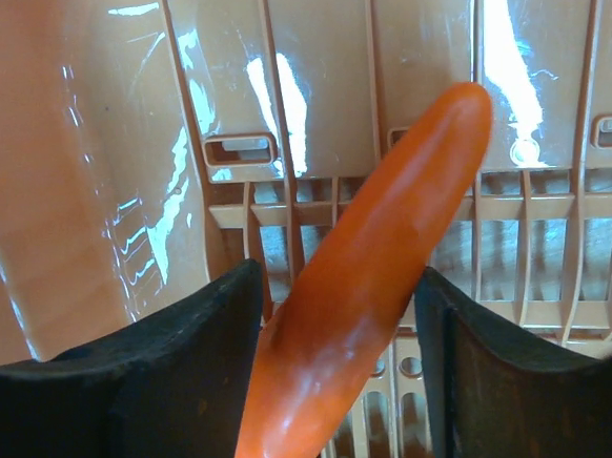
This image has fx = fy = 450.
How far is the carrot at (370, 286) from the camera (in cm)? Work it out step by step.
Physical size: about 3.0 cm
Edges: (315, 254), (405, 307)
Size in pixels = sqrt((405 - 315)^2 + (307 - 254)^2) = 104 px
Depth = focal length * physical size / size in pixels = 450 * 3.0 / 104 = 13.0 cm
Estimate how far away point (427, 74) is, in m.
0.138
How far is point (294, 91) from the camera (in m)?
0.144
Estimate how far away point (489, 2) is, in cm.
12.9
